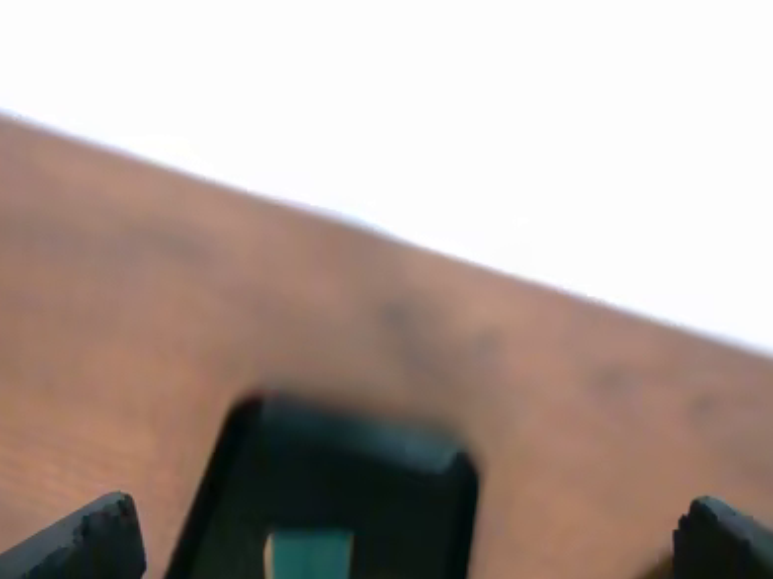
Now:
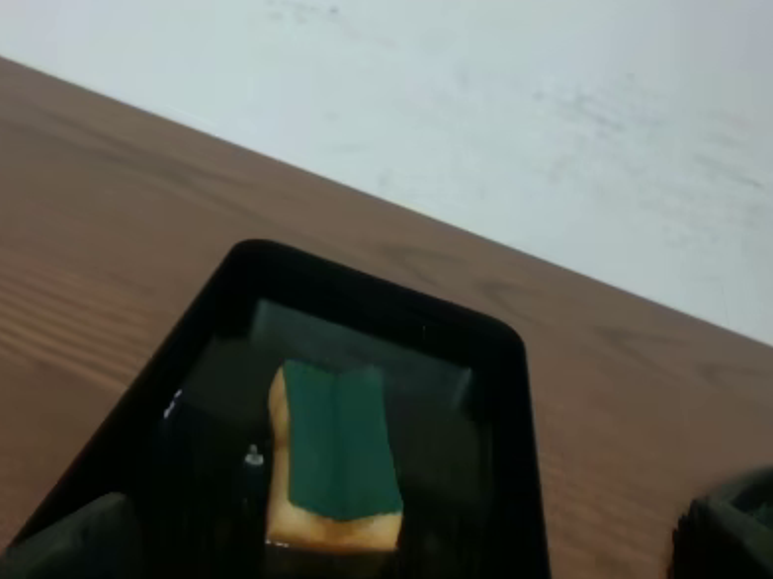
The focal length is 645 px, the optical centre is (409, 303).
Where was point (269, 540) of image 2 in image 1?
out of view
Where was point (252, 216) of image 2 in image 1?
[261, 303]
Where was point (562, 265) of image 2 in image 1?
[567, 290]
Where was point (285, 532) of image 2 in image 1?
out of view
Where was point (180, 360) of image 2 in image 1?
[197, 534]
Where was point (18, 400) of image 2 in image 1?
out of view
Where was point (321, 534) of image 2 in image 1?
out of view
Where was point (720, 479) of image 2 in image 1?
[656, 566]
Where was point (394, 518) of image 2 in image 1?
out of view
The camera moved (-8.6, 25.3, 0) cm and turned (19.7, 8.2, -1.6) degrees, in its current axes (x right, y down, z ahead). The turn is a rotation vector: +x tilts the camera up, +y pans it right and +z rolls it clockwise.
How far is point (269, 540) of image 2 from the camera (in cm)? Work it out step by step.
Match in image 1: out of view, so can't triangulate
Depth by eye: about 27.3 cm
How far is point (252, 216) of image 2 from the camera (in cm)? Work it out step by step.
Match in image 1: (261, 303)
Lens distortion: small
Corrected for the turn = (261, 303) rotated by (-19.7, -8.2, 1.6) degrees = (143, 534)
Disparity in y = 534 - 216 = 318 px
Pixels from centre = 534 - 303 = 231 px
Depth = (focal length * move down - pixels from centre * move ahead) / disparity = (645 * 25.3 - 231 * 0) / 318 = (16318.5 - 0) / 318 = 16318.5 / 318 = 51.3 cm
